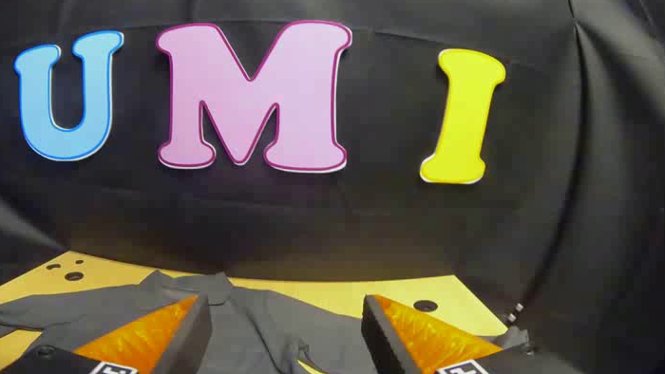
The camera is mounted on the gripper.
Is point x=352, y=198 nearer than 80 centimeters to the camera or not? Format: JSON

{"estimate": true}

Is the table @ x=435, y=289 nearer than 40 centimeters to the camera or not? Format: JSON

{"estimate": false}

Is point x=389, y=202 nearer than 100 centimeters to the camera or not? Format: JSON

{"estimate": true}

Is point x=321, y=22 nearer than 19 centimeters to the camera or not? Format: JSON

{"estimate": false}

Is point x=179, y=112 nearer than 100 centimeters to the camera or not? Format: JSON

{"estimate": true}

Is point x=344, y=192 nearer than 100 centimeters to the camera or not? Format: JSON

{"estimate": true}

